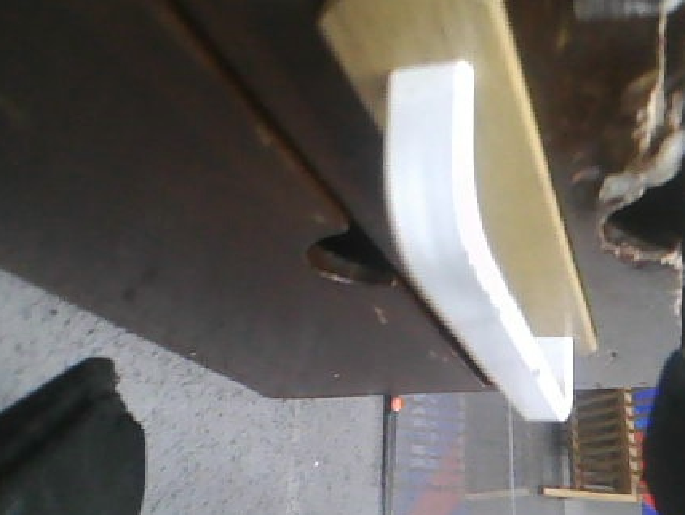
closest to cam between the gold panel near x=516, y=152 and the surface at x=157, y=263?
gold panel near x=516, y=152

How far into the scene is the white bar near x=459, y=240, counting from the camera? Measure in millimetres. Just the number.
129

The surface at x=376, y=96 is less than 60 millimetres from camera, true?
no

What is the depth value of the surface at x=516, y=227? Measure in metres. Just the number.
0.180

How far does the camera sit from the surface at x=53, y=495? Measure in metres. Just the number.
0.086

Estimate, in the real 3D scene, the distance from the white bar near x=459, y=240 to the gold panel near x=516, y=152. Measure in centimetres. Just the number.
3.3

